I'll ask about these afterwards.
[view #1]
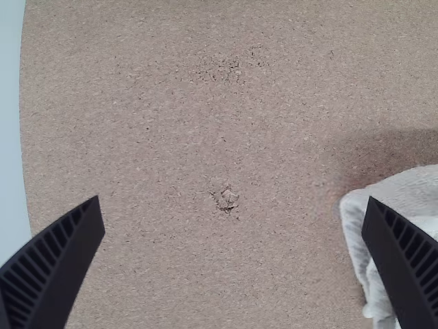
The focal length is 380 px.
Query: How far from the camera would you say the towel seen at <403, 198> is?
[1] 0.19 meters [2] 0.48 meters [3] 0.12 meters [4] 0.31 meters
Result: 1
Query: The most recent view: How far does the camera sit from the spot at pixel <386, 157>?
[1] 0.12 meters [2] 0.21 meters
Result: 2
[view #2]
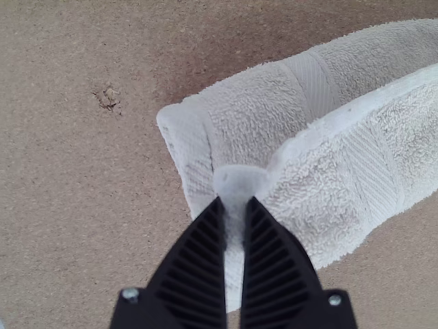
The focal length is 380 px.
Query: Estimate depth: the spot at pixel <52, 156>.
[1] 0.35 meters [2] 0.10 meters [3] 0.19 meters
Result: 3
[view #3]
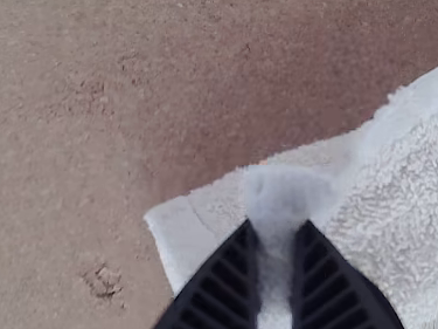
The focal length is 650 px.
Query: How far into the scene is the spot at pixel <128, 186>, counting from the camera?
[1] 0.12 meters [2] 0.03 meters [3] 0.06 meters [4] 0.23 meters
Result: 4
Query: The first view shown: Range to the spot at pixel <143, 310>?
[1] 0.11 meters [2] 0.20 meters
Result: 2
